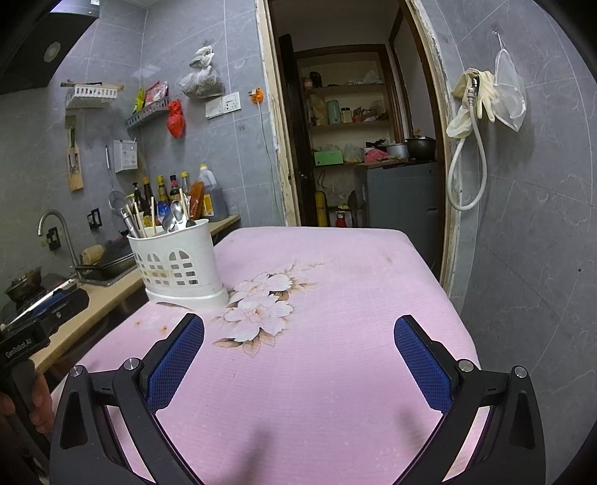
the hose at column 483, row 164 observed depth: 58.4 centimeters
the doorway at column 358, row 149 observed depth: 192.8 centimeters
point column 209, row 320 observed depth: 29.4 centimeters
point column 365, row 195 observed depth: 127.6 centimeters
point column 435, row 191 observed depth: 113.3 centimeters
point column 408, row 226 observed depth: 122.5 centimeters
